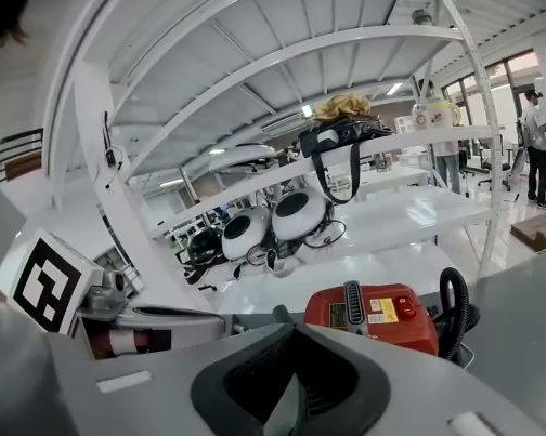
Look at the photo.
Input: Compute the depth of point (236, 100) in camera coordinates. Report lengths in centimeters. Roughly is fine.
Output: Somewhere near 71 cm.
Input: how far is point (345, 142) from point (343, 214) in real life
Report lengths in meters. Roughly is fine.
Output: Close to 0.52 m.
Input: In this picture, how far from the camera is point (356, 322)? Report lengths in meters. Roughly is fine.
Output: Roughly 0.21 m from the viewpoint.
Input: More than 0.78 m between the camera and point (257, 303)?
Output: Yes
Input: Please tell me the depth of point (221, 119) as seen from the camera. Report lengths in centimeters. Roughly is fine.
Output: Around 89 cm.
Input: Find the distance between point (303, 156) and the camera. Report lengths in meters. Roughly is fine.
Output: I'd estimate 0.69 m.
